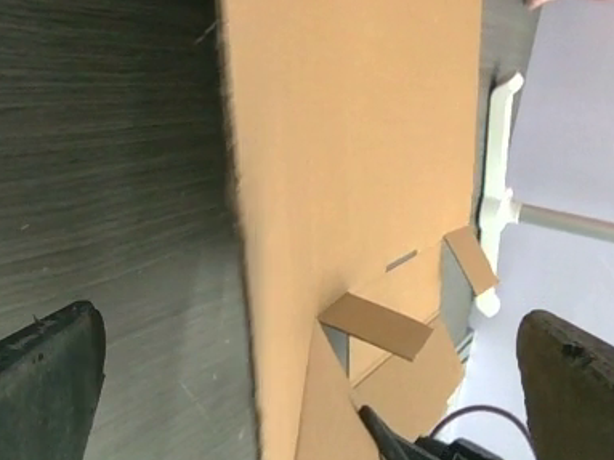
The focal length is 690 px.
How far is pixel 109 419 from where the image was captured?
34.0 cm

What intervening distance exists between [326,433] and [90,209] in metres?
0.134

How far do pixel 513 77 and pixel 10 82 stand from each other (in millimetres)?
621

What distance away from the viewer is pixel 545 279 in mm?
949

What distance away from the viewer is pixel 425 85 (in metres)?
0.501

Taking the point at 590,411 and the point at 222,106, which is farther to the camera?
the point at 222,106

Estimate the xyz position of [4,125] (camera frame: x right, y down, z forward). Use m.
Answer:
(-0.106, -0.037, 0.244)

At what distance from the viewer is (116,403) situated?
1.120ft

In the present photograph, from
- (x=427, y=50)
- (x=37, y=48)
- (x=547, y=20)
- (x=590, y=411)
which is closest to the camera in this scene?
(x=590, y=411)

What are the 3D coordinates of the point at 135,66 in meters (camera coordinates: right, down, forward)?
(-0.072, -0.068, 0.291)

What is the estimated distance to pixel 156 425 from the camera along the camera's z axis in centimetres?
37.6

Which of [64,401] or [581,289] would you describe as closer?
[64,401]

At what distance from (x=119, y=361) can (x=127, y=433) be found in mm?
47

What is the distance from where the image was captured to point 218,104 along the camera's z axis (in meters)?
0.347

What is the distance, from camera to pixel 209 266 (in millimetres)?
379

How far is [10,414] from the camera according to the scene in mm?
102

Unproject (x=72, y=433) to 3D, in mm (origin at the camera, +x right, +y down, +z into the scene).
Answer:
(-43, 38, 128)

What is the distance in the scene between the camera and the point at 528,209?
0.855 meters

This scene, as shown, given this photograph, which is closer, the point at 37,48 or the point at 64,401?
the point at 64,401

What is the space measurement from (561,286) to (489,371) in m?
0.172

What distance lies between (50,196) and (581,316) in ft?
2.707

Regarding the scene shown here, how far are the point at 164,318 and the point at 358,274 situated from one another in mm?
137

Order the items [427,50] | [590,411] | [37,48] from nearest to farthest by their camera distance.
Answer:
[590,411] → [37,48] → [427,50]
